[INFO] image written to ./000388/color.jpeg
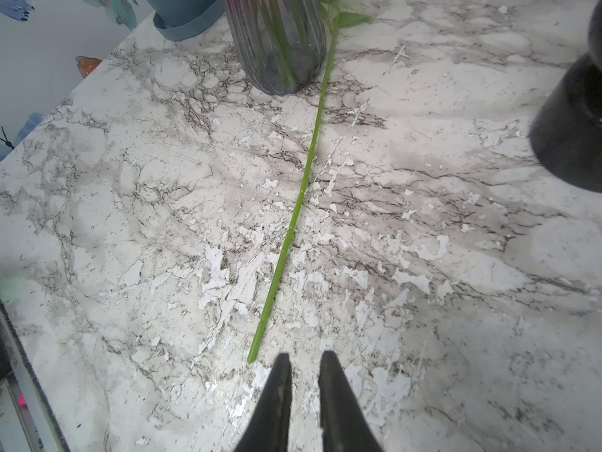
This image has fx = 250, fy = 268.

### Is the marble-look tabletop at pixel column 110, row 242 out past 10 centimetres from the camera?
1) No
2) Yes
2) Yes

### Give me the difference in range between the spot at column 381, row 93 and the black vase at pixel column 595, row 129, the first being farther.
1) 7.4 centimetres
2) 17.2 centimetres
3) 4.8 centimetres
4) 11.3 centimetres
4) 11.3 centimetres

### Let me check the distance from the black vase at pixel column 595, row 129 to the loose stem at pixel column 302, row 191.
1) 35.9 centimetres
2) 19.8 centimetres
2) 19.8 centimetres

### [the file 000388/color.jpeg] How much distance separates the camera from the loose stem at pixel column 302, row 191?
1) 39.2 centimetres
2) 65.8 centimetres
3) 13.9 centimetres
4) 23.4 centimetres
4) 23.4 centimetres

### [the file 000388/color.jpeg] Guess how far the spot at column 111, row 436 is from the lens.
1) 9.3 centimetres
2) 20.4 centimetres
2) 20.4 centimetres

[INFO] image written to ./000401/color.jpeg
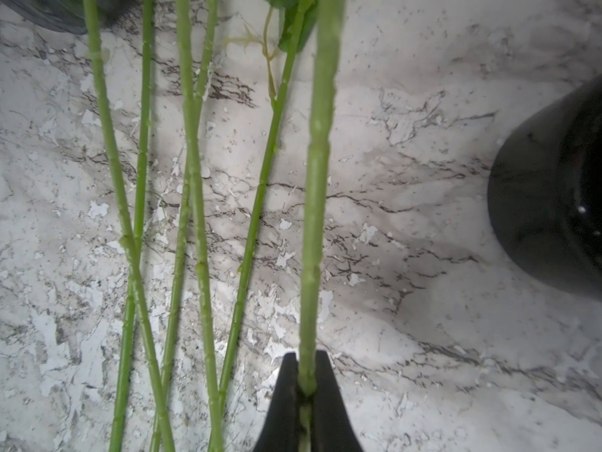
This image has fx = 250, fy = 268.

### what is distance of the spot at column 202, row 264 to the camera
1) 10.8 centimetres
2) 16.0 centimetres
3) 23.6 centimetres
2) 16.0 centimetres

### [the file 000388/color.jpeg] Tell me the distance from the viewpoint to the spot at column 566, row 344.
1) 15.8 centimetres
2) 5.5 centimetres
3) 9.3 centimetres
1) 15.8 centimetres

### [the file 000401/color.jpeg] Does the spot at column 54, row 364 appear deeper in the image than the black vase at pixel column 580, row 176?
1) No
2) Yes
2) Yes

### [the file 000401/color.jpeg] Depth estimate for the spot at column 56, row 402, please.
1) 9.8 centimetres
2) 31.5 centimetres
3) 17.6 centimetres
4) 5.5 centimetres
3) 17.6 centimetres

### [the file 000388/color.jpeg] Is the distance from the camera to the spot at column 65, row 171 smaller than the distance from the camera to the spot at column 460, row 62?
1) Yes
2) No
2) No

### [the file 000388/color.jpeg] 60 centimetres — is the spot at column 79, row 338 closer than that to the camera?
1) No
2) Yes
2) Yes

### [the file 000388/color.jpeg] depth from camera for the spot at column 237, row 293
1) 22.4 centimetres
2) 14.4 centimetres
1) 22.4 centimetres

